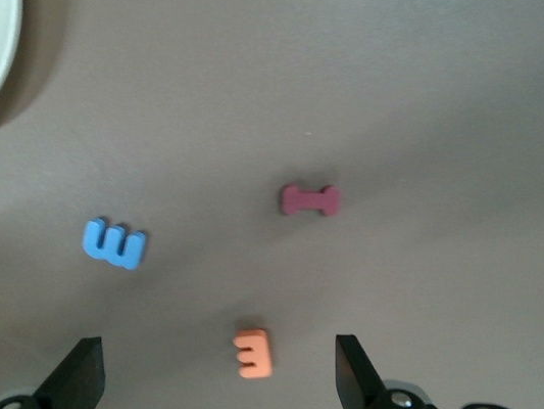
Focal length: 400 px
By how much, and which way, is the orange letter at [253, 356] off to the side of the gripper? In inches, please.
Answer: right by 0.7 inches
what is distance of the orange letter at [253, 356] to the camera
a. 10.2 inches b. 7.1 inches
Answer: a.
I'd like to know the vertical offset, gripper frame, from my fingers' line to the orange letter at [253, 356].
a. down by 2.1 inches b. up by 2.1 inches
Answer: a.
